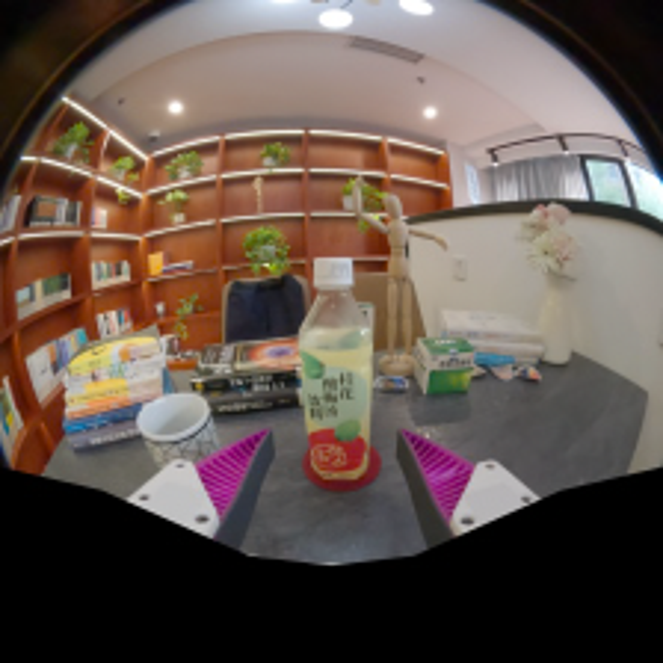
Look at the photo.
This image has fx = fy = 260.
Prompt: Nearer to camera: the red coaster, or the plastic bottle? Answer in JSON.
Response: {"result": "plastic bottle"}

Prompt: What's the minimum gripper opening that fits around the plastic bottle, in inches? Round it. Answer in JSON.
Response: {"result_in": 2}

